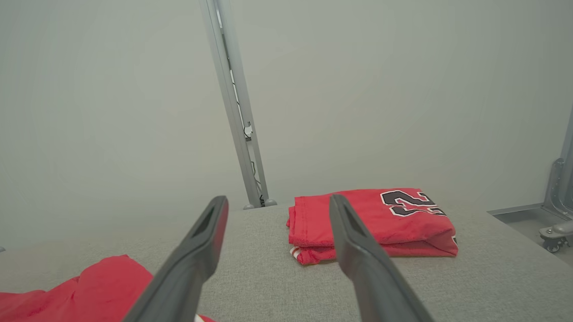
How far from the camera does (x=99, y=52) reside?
0.658 m

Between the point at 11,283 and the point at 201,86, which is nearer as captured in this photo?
the point at 11,283

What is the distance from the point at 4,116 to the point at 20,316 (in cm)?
77.2

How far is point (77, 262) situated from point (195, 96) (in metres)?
0.482

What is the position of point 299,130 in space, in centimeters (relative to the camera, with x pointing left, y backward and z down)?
(-3.9, -77.4, -9.0)

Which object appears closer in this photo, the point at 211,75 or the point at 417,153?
the point at 211,75

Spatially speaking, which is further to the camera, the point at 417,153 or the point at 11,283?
the point at 417,153

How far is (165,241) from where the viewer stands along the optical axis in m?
0.433

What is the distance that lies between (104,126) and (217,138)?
33.9cm

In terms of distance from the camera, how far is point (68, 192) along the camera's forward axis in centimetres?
78.2

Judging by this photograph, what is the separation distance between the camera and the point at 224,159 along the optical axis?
781 mm

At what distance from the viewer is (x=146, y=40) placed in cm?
65.8

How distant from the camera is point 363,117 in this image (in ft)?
2.512

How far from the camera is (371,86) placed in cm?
73.6

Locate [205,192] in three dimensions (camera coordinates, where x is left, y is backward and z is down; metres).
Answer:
(0.263, -0.809, 0.104)

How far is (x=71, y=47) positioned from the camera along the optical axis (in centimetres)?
64.8

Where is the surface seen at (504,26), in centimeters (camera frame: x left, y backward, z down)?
(-60.2, -69.3, -37.1)

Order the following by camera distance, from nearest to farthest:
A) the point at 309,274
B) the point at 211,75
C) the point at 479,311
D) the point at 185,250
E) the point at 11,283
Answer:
the point at 185,250
the point at 479,311
the point at 309,274
the point at 11,283
the point at 211,75

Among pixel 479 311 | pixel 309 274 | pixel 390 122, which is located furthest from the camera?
pixel 390 122

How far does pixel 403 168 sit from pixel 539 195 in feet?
1.680

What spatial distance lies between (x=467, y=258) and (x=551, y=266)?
0.089m

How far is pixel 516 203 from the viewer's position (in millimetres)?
884

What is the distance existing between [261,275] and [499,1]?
907 millimetres
